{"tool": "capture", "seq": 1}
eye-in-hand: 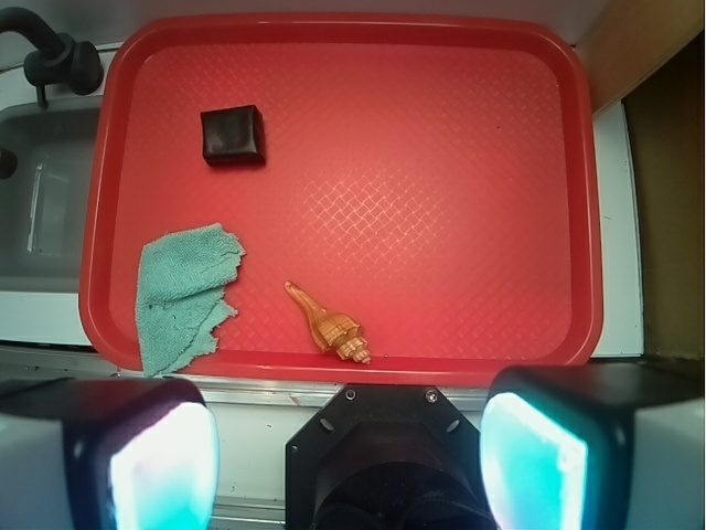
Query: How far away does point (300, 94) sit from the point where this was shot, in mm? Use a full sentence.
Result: From where the picture was taken, point (300, 94) is about 327 mm away.
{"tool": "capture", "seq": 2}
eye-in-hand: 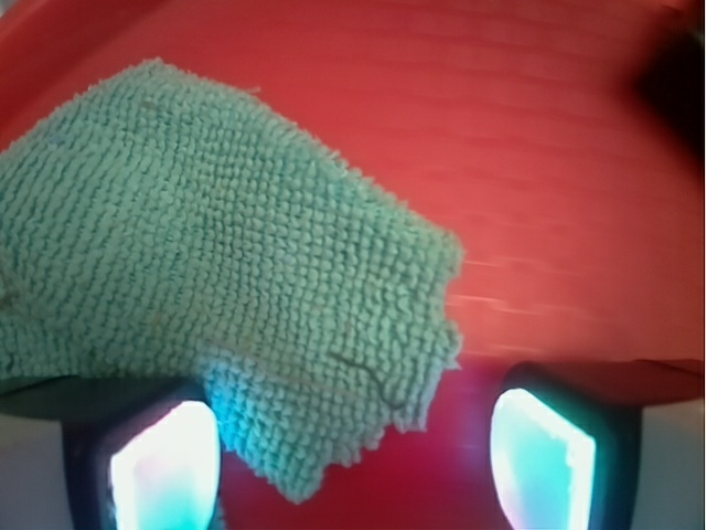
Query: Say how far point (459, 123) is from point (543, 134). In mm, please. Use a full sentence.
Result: Measured in 3D, the distance from point (459, 123) to point (543, 134) is 22 mm.
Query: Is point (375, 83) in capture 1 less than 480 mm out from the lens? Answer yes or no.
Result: Yes.
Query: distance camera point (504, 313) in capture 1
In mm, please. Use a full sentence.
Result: From where the picture was taken, point (504, 313) in capture 1 is about 305 mm away.
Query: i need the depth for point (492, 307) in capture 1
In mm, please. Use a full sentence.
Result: The estimated depth of point (492, 307) in capture 1 from the camera is 305 mm.
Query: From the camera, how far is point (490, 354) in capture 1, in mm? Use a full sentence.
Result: The range from the camera to point (490, 354) in capture 1 is 300 mm.
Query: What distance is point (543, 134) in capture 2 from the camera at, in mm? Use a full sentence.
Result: The distance between the lens and point (543, 134) in capture 2 is 91 mm.
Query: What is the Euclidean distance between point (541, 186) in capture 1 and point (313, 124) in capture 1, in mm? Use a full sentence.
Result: Between point (541, 186) in capture 1 and point (313, 124) in capture 1, the distance is 210 mm.
